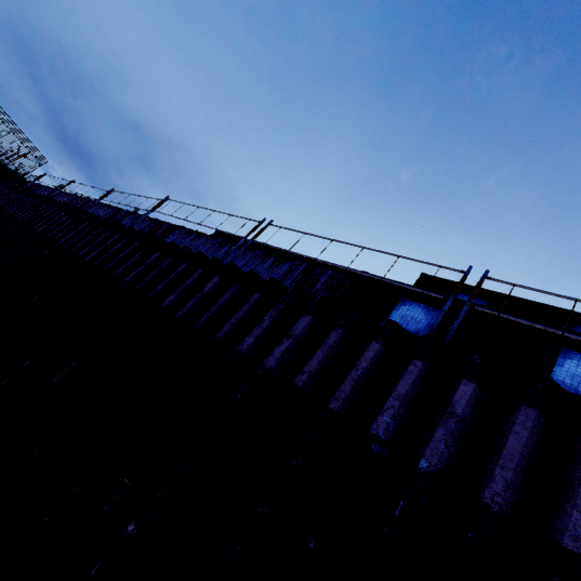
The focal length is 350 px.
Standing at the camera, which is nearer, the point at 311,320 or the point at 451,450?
the point at 451,450

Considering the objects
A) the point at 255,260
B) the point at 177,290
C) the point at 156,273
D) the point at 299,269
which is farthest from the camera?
the point at 255,260

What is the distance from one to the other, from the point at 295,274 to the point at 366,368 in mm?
5551

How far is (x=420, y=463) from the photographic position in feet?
9.36

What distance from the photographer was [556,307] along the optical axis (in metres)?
8.60

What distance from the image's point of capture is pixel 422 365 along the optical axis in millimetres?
3459

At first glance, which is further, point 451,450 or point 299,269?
point 299,269

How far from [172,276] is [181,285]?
0.73 feet

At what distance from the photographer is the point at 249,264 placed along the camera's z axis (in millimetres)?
10043

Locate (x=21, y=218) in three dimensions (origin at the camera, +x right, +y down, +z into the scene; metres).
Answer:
(-9.20, -2.47, 12.14)

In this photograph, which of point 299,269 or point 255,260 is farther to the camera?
point 255,260

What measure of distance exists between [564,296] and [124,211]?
16848mm

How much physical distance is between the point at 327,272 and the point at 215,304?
4051 mm

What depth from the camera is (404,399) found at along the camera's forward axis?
3295 millimetres

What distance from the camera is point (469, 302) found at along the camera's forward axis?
4149 mm

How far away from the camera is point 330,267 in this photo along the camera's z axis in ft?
29.0

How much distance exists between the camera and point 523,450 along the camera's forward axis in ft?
8.79

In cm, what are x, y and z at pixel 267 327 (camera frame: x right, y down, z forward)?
(-30, 49, 460)

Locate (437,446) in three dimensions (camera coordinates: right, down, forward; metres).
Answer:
(1.26, 1.34, 2.90)

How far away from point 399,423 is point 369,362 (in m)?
0.70

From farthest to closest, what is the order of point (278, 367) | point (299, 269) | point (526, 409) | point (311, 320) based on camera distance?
point (299, 269) → point (311, 320) → point (278, 367) → point (526, 409)

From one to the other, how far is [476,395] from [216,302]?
12.0 feet

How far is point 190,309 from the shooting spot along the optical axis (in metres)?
5.44
